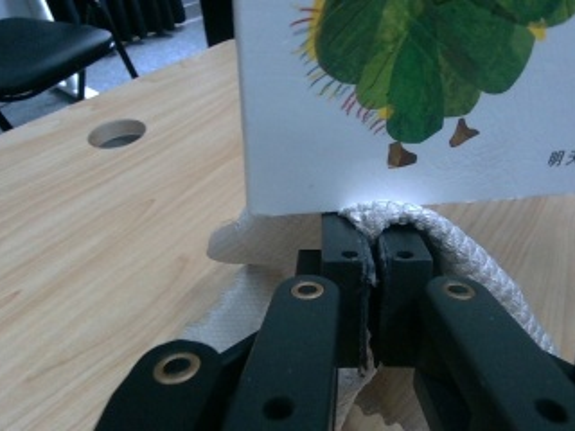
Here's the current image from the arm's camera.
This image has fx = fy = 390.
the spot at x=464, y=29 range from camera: 3 in
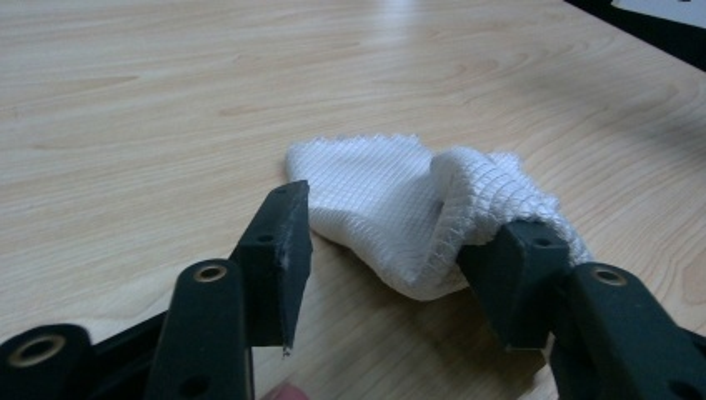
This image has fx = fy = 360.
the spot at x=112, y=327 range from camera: 5 in
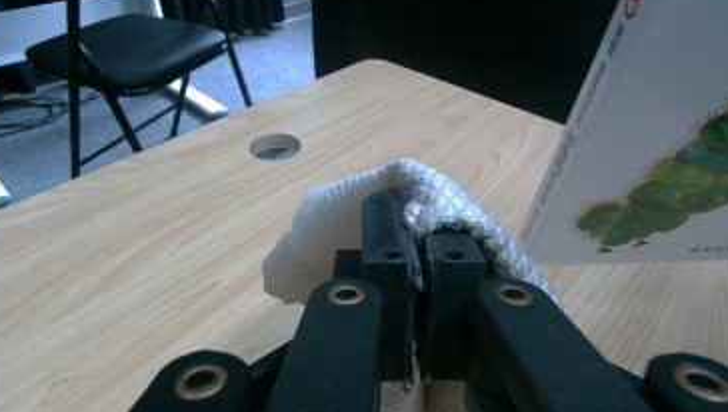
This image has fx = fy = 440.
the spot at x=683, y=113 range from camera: 5 in
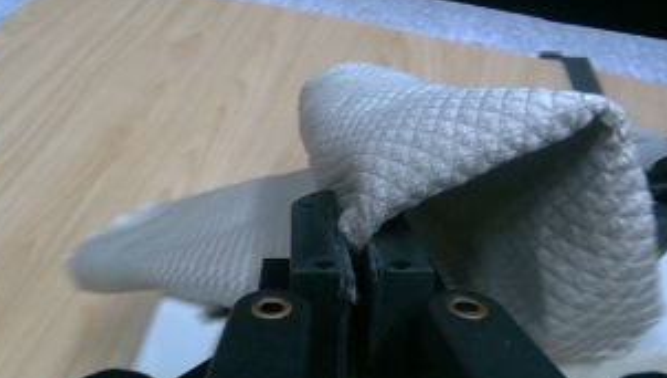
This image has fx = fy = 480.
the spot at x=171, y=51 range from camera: 16 in
